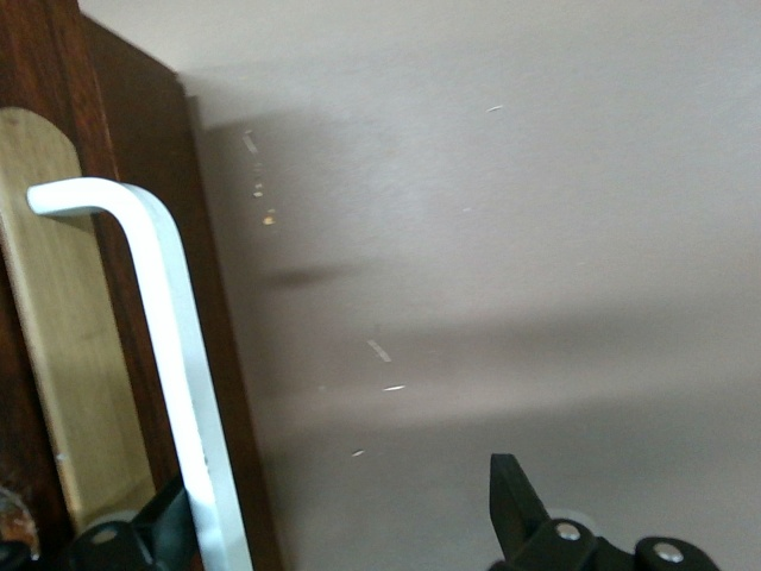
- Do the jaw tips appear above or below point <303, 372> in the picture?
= below
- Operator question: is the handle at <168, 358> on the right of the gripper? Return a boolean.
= false
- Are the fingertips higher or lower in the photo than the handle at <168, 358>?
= lower
